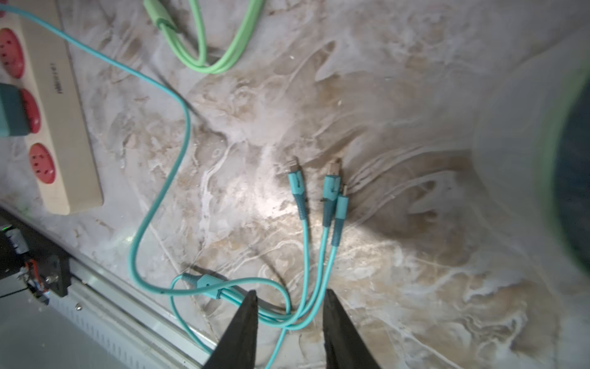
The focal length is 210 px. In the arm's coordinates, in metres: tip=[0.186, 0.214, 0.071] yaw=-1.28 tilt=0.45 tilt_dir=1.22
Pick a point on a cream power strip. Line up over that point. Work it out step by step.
Cream power strip: pixel (56, 159)
Spot straight below the gripper: (320, 246)
Gap right in the picture ≈ -0.241 m
Gap up in the picture ≈ 0.050 m
Picture right, in the arm's axes = (cos(yaw), sin(yaw)) = (cos(-1.28), sin(-1.28)) = (0.287, -0.958)
Picture up, in the arm's axes = (-sin(yaw), cos(yaw)) = (0.958, 0.287)
Move = gap right * picture right + gap up * picture up = -0.241 * (0.287, -0.958) + 0.050 * (0.958, 0.287) = (-0.021, 0.245) m
New position = tip + move = (0.186, 0.214) + (-0.021, 0.245) = (0.165, 0.459) m
Length of the move = sqrt((-0.021)^2 + 0.245^2) = 0.246 m
Lined up before moving (within 0.02 m)? 0.246 >= 0.02, so no
